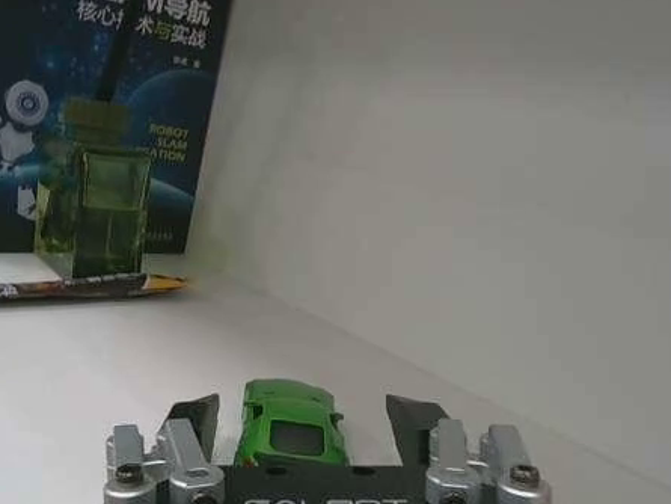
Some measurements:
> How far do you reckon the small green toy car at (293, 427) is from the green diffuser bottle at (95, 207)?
Measured in 3D, the distance from the small green toy car at (293, 427) to the green diffuser bottle at (95, 207) is 223 mm.
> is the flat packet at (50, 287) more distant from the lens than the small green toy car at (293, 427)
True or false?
true
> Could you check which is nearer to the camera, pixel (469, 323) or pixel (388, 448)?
The nearer to the camera, of pixel (469, 323) and pixel (388, 448), is pixel (388, 448).
